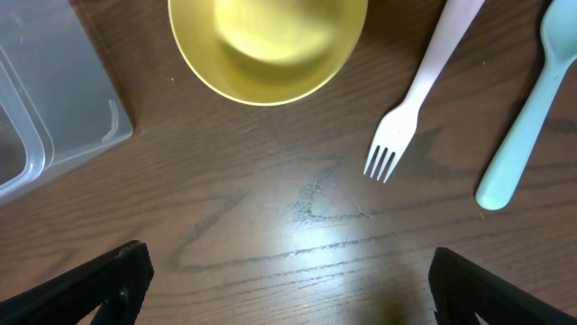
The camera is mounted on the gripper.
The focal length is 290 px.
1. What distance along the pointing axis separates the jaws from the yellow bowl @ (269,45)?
16.0 centimeters more.
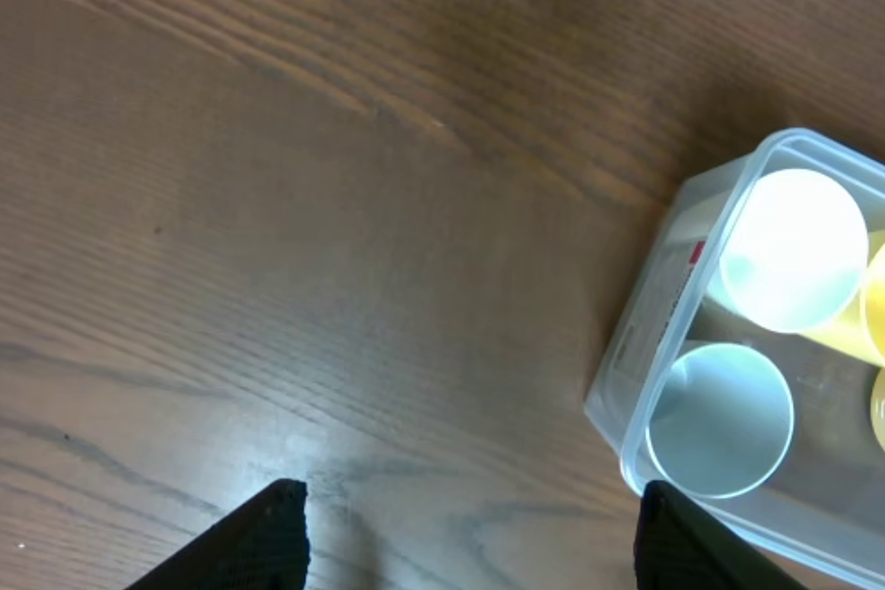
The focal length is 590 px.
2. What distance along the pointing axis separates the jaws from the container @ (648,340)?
18.7 centimeters more.
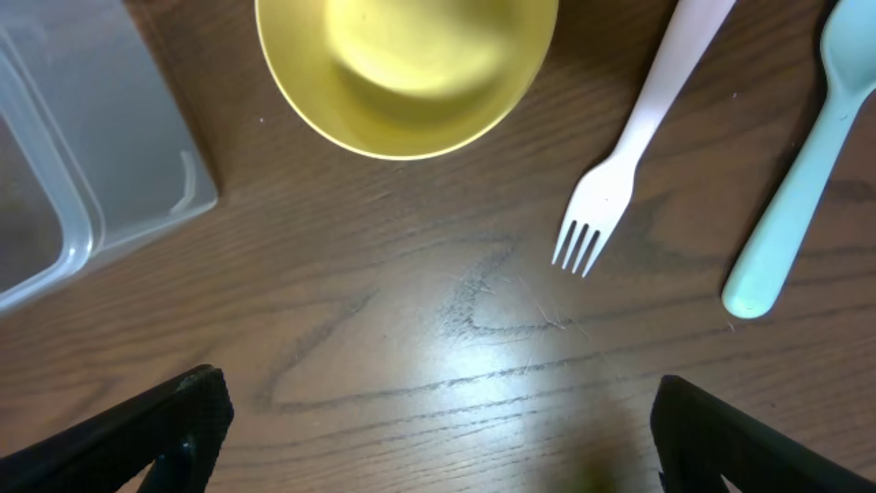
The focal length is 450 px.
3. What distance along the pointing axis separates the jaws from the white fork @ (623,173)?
13.1 centimeters more.
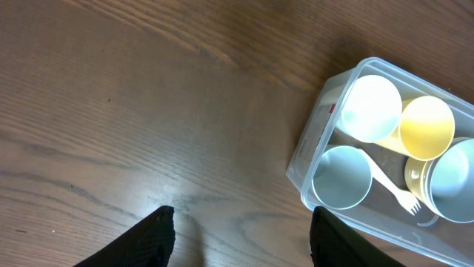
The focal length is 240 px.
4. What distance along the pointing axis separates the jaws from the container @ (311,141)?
19.7 centimeters more.
